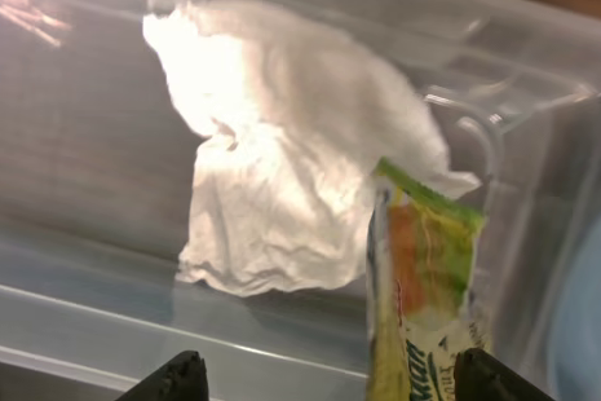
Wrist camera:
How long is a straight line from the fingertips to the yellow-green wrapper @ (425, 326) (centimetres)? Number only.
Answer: 5.2
